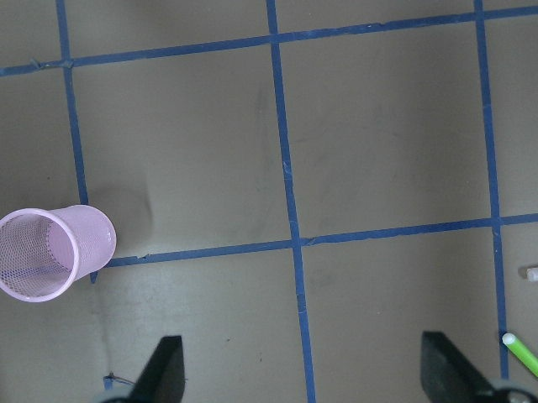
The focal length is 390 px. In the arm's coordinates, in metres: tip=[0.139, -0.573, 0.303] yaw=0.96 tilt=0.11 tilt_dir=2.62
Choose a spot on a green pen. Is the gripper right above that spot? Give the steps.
Green pen: pixel (514, 344)
Where the gripper would land: (284, 249)
Offset right in the picture ~ 0.268 m
Offset up in the picture ~ -0.118 m
Picture right, in the arm's axes = (cos(yaw), sin(yaw)) = (cos(0.96), sin(0.96)) = (0.574, 0.819)
Picture up, in the arm's axes = (-sin(yaw), cos(yaw)) = (-0.819, 0.574)
Move = offset right * picture right + offset up * picture up = 0.268 * (0.574, 0.819) + (-0.118) * (-0.819, 0.574) = (0.250, 0.152) m
Goal = tip + move = (0.139, -0.573) + (0.250, 0.152) = (0.389, -0.421) m
Distance to move = sqrt(0.250**2 + 0.152**2) = 0.293 m
Lined up (within 0.02 m)? 0.293 >= 0.02, so no
